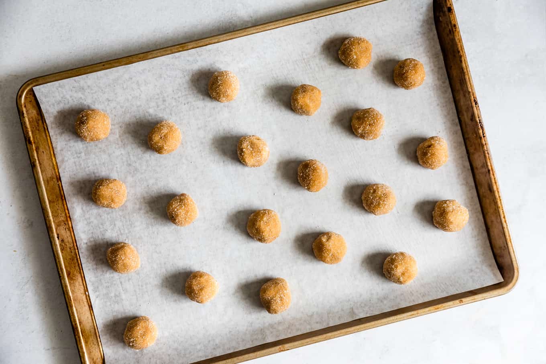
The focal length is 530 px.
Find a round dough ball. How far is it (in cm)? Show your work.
Pixel: (276, 295)
Edge pixels: (274, 313), (277, 277)
Apparent span = √((277 − 274)² + (313 − 277)²) = 36 px
True span ≈ 3.6 cm
Depth = focal length × true span ÷ apparent span = 530 × 3.6 ÷ 36 = 53.0 cm
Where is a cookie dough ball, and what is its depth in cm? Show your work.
Pixel: (450, 215)
Edge pixels: (432, 211), (468, 220)
Apparent span = √((468 − 432)² + (220 − 211)²) = 37 px
True span ≈ 3.7 cm
Depth = focal length × true span ÷ apparent span = 530 × 3.7 ÷ 37 = 53.0 cm
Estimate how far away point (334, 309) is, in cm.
54.2
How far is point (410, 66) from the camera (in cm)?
53.4
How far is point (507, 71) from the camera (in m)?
0.566
